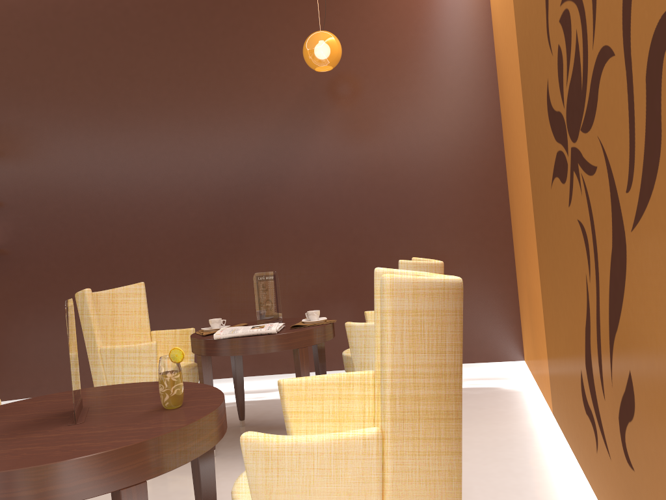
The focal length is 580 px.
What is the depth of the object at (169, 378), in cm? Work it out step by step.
Opposite edges: (172, 348), (172, 409)
Actual size ≈ 17.4 cm
Apparent size = 409 − 348 = 61 px
Depth = focal length × actual size ÷ apparent size = 580 × 17.4 ÷ 61 = 165.4 cm
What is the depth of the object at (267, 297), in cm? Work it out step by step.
Opposite edges: (266, 271), (270, 321)
Actual size ≈ 30.9 cm
Apparent size = √((270 − 266)² + (321 − 271)²) = 50 px
Depth = focal length × actual size ÷ apparent size = 580 × 30.9 ÷ 50 = 358.4 cm
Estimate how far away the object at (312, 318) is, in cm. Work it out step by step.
Opposite edges: (303, 322), (325, 317)
Actual size ≈ 14.3 cm
Apparent size = √((325 − 303)² + (322 − 317)²) = 23 px
Depth = focal length × actual size ÷ apparent size = 580 × 14.3 ÷ 23 = 360.6 cm
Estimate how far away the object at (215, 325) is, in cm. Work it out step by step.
Opposite edges: (200, 329), (227, 325)
Actual size ≈ 16.5 cm
Apparent size = √((227 − 200)² + (329 − 325)²) = 27 px
Depth = focal length × actual size ÷ apparent size = 580 × 16.5 ÷ 27 = 354.4 cm
